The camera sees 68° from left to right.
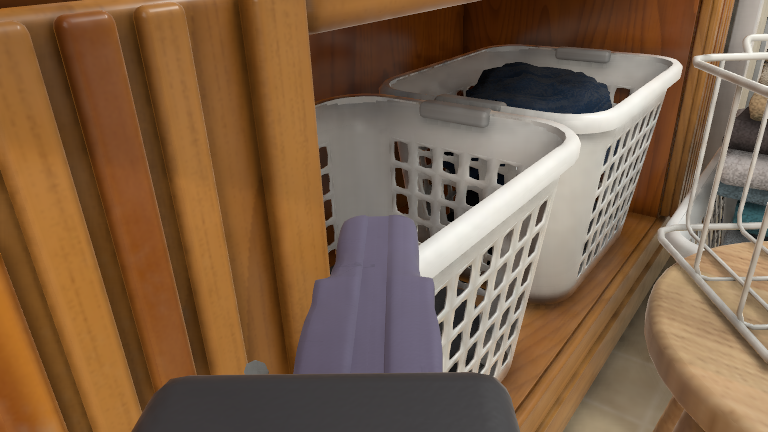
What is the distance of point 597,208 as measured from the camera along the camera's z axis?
87.6cm

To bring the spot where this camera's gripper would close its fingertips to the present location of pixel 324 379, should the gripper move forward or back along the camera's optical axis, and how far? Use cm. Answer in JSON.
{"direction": "back", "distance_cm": 12.0}

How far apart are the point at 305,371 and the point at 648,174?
3.972 feet

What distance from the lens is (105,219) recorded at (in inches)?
7.89

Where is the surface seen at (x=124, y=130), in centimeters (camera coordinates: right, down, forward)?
(-8.7, -2.9, 19.1)

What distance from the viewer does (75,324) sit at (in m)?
0.194

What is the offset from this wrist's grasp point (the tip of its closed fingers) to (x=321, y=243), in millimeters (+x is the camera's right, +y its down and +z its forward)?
(-30, 6, 111)

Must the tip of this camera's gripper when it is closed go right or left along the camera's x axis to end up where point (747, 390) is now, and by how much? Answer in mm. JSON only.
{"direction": "right", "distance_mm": 215}

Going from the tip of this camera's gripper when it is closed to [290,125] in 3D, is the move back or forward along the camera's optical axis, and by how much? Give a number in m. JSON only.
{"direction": "forward", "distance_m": 0.075}

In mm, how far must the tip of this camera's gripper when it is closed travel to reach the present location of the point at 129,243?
96

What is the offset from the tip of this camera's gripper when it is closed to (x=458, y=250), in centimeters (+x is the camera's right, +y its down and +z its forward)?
(6.1, 2.0, 28.8)

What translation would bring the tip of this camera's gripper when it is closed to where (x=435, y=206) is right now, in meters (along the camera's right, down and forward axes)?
(0.078, -0.022, 0.678)

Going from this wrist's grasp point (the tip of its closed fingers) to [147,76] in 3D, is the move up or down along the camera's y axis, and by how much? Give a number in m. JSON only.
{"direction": "up", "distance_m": 0.056}

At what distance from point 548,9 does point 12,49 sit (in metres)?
1.167

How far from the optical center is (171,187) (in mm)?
215

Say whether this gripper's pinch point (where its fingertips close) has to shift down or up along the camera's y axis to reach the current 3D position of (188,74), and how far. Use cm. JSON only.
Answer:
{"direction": "up", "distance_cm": 5.9}

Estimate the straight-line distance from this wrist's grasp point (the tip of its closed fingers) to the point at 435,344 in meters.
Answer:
0.066

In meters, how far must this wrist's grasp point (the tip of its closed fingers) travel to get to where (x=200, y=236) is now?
0.092

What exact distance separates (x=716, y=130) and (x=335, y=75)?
2.959 ft

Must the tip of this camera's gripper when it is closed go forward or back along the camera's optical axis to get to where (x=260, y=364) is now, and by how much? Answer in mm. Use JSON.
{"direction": "back", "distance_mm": 116}
